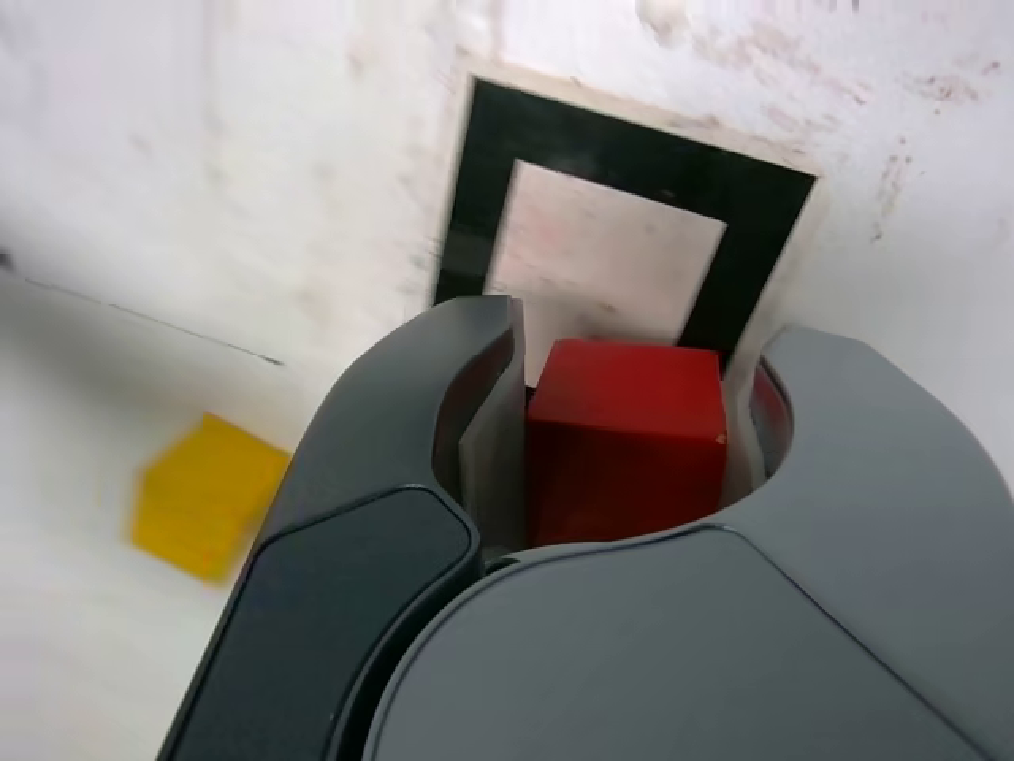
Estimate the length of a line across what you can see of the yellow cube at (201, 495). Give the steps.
Physical size ≈ 5.5 cm
Opposite edges: (167, 562), (237, 427)
Apparent size = √((237 − 167)² + (562 − 427)²) = 152 px
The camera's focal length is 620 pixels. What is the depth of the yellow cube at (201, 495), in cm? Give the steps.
Distance from the camera = focal length × physical size / apparent size = 620 × 5.5 / 152 = 22.4 cm
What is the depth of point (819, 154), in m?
0.161
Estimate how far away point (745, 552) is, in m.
0.063
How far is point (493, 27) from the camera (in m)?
0.163
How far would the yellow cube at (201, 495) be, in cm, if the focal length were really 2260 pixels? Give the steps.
Distance from the camera = focal length × physical size / apparent size = 2260 × 5.5 / 152 = 81.8 cm
